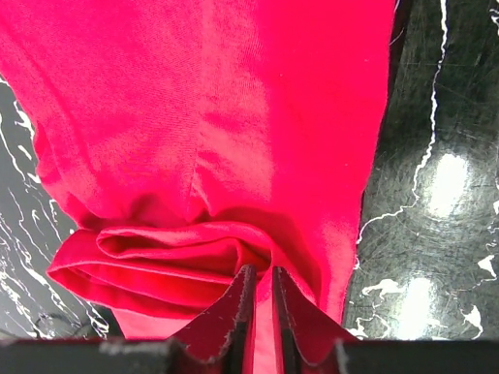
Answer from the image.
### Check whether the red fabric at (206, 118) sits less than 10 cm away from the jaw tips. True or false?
True.

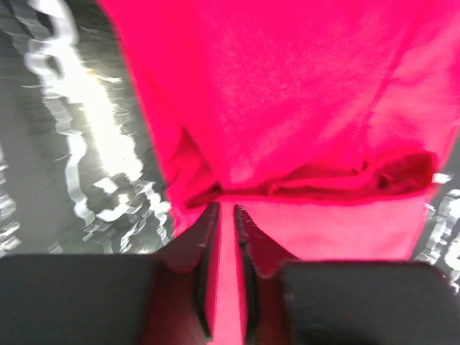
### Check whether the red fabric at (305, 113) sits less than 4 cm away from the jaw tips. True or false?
False.

